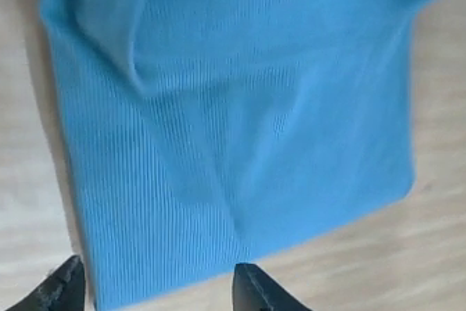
From where the picture was taken, the ribbed cloth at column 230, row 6 is about 0.200 m away.
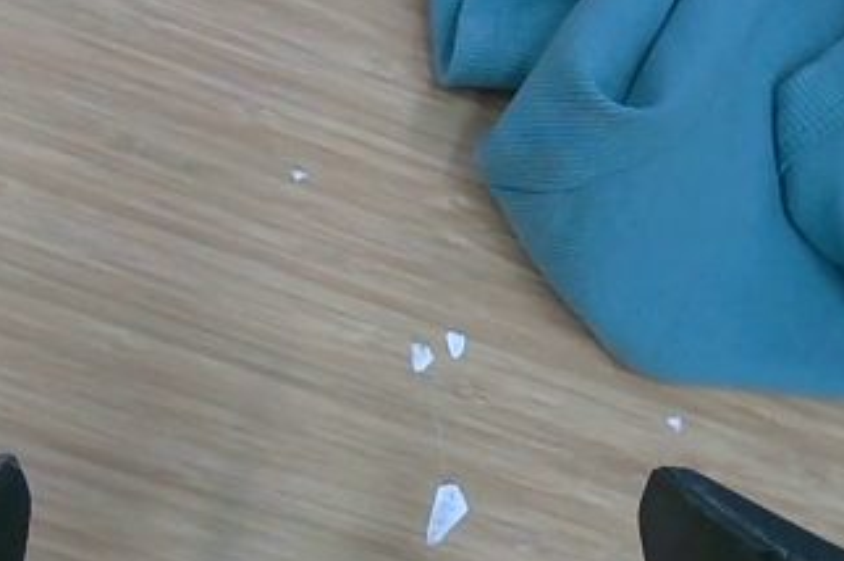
From where the picture was taken, the ribbed cloth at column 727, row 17 is about 0.268 m away.
